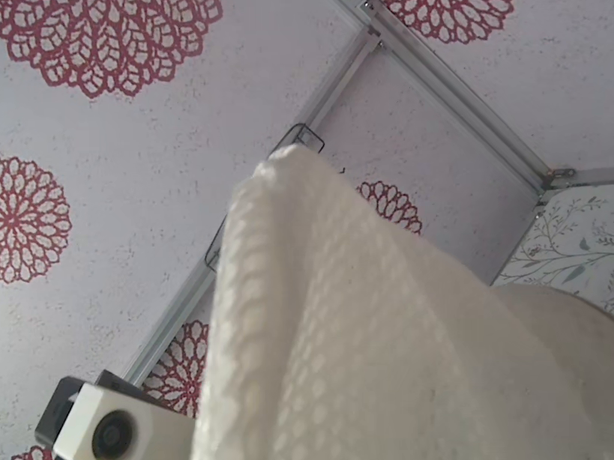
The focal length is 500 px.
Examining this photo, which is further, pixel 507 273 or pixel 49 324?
pixel 507 273

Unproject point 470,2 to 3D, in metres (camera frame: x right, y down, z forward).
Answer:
(0.202, -0.271, 0.735)

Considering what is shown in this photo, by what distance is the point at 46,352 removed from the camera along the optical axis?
0.69 meters

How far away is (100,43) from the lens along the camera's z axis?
711 mm

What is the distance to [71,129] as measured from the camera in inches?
27.50

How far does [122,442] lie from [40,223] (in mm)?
584

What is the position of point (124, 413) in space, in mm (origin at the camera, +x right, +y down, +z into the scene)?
(-79, 74, 200)

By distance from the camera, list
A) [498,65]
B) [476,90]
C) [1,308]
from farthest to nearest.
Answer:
[476,90] → [498,65] → [1,308]

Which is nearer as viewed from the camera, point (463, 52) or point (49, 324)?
point (49, 324)

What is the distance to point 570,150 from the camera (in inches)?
33.72

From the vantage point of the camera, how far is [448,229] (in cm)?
90.6

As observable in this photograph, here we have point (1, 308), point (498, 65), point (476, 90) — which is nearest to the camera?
point (1, 308)

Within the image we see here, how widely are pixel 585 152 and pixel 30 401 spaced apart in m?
0.90

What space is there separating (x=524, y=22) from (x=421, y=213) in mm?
290

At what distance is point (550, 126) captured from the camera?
84.0 cm

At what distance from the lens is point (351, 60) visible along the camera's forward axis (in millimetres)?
821

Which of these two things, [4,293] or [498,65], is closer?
[4,293]

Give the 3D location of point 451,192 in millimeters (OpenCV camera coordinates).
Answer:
(231, -52, 907)

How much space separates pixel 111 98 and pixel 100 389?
608 millimetres

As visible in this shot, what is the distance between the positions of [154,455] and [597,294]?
617mm

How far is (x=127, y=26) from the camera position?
2.376 ft

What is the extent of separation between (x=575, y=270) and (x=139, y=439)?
66.6 centimetres

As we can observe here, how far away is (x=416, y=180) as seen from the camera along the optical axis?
0.89 m
